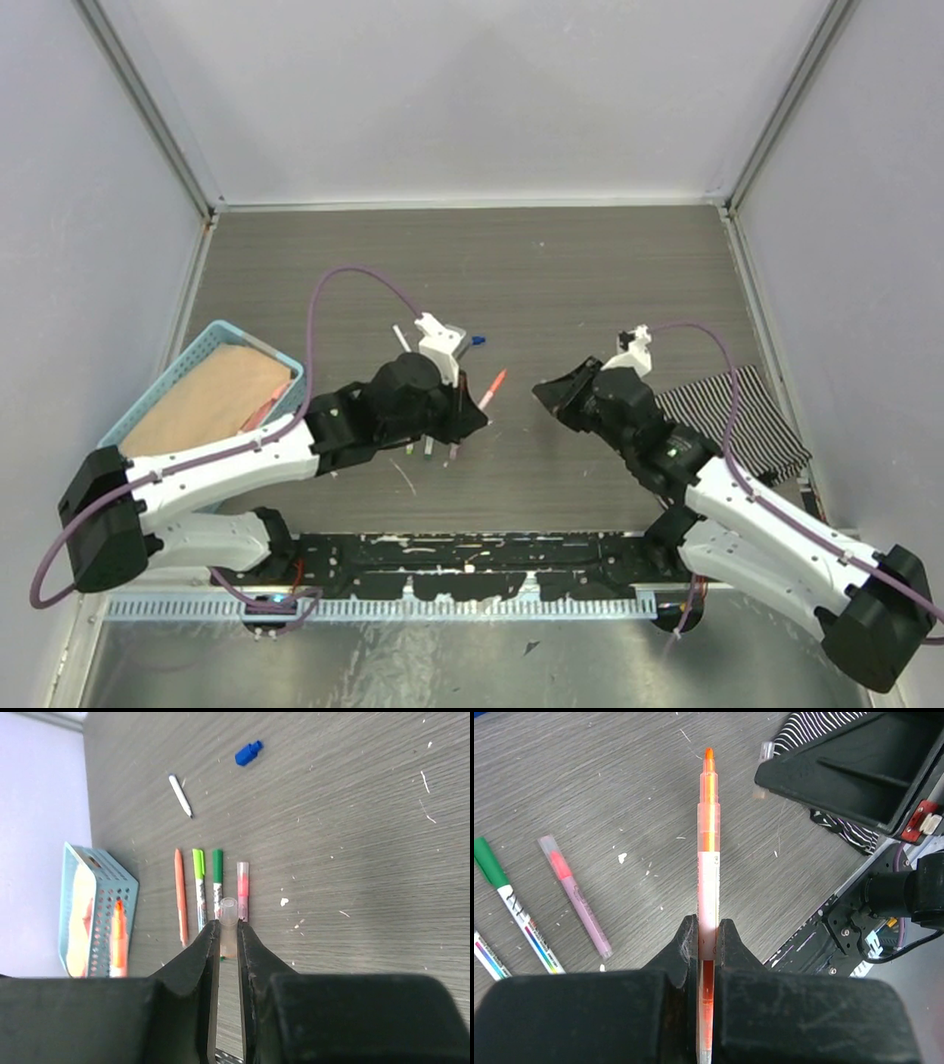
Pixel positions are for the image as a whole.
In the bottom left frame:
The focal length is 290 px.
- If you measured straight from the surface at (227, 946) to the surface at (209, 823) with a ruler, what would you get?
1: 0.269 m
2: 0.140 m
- 1
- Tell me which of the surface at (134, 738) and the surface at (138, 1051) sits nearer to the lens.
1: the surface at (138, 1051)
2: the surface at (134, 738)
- 1
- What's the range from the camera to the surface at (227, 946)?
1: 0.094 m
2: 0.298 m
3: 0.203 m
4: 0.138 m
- 4
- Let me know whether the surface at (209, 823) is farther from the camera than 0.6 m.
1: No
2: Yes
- 1
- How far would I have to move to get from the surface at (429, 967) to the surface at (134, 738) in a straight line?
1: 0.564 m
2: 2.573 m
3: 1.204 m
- 1
